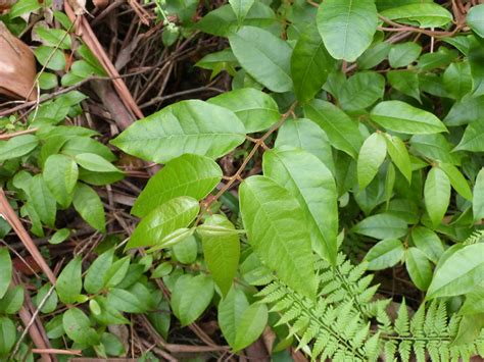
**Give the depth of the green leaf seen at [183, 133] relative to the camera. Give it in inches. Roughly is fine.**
I'd say 18 in.

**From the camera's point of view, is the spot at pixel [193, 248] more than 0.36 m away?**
yes

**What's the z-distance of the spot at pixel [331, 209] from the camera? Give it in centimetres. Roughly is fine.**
The spot at pixel [331, 209] sits about 44 cm away.

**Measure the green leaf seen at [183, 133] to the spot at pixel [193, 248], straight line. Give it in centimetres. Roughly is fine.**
15 cm or so.

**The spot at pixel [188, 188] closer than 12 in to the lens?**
no

